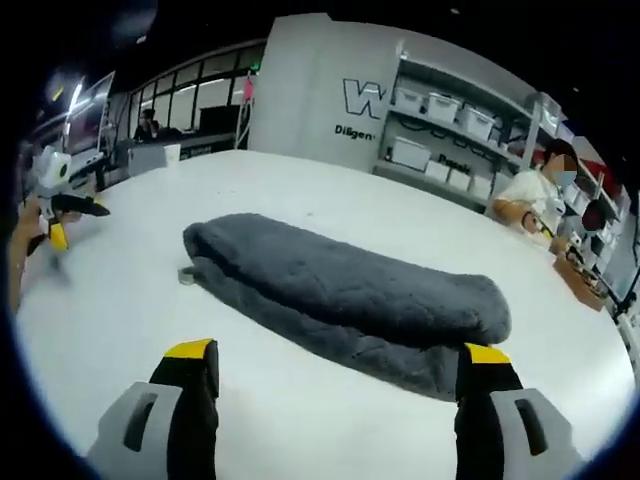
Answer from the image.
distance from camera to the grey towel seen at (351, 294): 17.8cm
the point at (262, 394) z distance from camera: 12.6cm
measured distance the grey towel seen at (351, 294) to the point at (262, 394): 11.1cm
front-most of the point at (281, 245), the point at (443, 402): the point at (443, 402)
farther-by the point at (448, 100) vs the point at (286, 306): 108.1cm
